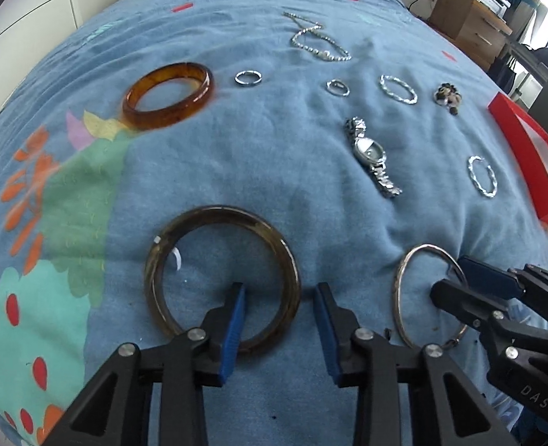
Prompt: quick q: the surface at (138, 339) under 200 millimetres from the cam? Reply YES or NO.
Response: YES

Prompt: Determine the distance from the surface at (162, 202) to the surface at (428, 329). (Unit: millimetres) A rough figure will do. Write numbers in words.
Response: one hundred fifty-eight millimetres

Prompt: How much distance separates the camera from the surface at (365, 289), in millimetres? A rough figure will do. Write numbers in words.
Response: one hundred eight millimetres

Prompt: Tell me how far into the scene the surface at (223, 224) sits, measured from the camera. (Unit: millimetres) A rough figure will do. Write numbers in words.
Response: one hundred sixteen millimetres

